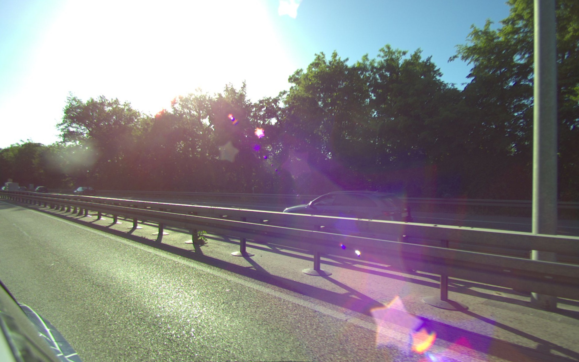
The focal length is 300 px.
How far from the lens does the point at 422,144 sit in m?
18.3

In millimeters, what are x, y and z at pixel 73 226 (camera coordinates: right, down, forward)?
(-7877, 1687, 11178)

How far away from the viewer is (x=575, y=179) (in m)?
14.9

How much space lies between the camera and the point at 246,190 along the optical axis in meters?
34.4

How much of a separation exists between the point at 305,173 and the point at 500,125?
14505 millimetres

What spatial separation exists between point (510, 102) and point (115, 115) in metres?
61.9

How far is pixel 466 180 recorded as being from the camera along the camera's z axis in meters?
18.0

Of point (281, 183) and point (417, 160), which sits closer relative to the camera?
point (417, 160)

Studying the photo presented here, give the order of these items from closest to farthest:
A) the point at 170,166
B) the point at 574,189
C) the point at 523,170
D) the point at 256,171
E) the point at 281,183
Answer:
the point at 574,189, the point at 523,170, the point at 281,183, the point at 256,171, the point at 170,166

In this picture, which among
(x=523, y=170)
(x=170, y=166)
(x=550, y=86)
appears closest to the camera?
(x=550, y=86)

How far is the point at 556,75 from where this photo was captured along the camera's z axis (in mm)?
3654

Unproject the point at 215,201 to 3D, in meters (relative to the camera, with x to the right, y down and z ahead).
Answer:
(-7.03, 2.09, 30.60)

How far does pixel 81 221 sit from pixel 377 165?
18156 millimetres

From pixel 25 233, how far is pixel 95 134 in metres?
55.9

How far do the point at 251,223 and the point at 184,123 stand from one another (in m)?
34.1

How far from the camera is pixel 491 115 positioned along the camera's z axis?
16148 mm

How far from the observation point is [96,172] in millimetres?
66353

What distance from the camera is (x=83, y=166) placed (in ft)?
213

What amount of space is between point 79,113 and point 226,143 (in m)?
43.7

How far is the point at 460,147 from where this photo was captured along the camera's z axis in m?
18.2

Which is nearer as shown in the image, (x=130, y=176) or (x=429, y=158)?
(x=429, y=158)

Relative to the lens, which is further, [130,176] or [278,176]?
[130,176]

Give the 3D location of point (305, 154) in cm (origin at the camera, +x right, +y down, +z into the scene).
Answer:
(178, -207, 2576)
